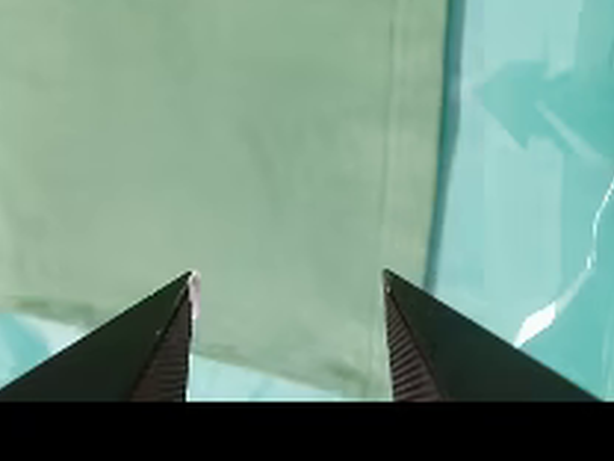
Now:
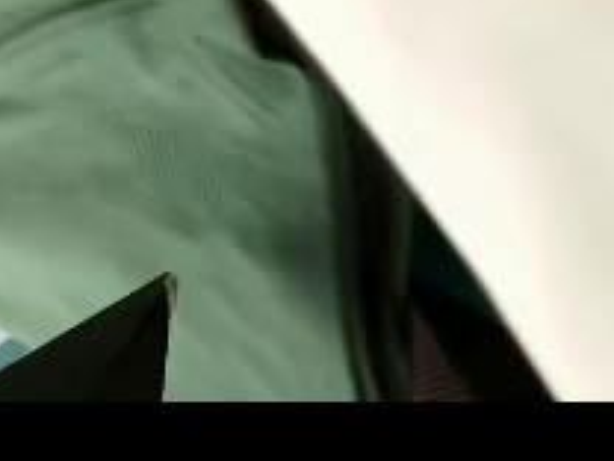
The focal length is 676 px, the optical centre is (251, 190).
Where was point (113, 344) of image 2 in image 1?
on the gripper
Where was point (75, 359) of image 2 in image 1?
on the gripper
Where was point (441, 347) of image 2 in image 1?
on the gripper
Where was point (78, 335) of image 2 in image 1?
on the gripper
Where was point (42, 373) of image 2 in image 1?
on the gripper
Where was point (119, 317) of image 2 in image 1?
on the gripper
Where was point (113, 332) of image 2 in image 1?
on the gripper
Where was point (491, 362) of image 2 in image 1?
on the gripper
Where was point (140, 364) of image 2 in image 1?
on the gripper
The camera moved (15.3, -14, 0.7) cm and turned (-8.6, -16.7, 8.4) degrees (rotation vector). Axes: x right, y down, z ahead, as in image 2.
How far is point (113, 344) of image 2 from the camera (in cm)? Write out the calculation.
Match in image 1: it moves with the camera, so can't triangulate
Estimated depth: about 12.6 cm
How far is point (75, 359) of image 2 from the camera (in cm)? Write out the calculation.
Match in image 1: it moves with the camera, so can't triangulate
Estimated depth: about 11.9 cm
